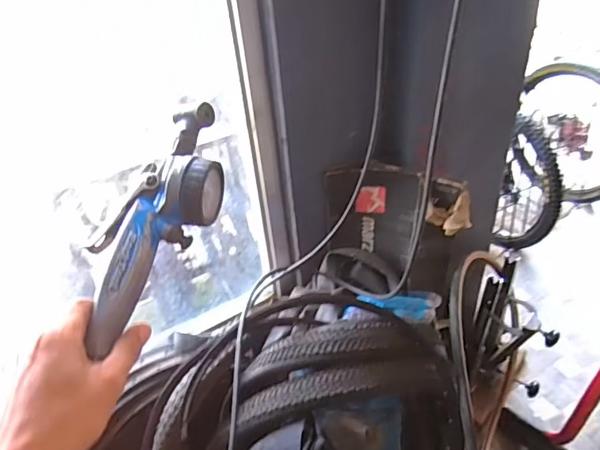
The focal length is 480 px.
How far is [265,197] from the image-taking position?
110.8 cm

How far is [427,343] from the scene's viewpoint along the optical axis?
3.420ft

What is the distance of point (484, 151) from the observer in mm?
1253

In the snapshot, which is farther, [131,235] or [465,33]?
[465,33]

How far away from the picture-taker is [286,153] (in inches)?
40.86

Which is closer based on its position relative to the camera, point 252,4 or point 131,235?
point 131,235

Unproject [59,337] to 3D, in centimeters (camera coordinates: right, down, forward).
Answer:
(-17.3, 8.1, 34.2)

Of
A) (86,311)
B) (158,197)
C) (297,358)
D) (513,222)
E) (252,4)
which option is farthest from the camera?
(513,222)

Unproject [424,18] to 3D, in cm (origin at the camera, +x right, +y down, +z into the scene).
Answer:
(23.9, -39.7, 91.2)

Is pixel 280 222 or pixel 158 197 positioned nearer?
pixel 158 197

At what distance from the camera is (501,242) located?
2056 millimetres

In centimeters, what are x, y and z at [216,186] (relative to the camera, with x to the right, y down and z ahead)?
(-7.8, -3.5, 44.1)

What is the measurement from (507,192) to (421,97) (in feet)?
4.116

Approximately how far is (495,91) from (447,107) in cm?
11.7

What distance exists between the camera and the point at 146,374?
1.073 meters

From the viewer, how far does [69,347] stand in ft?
1.123

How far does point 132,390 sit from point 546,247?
199.3 centimetres

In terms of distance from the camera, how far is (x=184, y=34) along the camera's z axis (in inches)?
50.32

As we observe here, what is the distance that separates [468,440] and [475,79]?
83.0 centimetres

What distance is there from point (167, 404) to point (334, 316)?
1.342ft

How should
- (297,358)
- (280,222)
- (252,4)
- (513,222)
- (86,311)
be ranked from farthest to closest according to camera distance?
(513,222) > (280,222) > (297,358) > (252,4) > (86,311)

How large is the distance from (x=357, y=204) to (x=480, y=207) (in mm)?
413

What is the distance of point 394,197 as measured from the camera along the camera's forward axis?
114.1 cm
